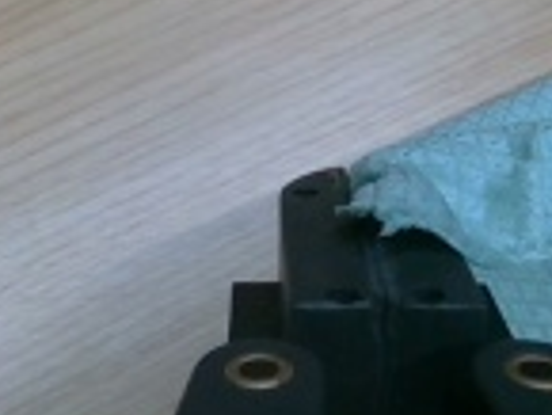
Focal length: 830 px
1. Need to know if pixel (62, 264) is further from the camera than pixel (416, 66).
No.
2. What is the distance between the camera and pixel (74, 93)? Use millimetres. Number only.
143
3. Checking: how far is pixel (39, 283) from my camera right now? Use millimetres. Number only.
128
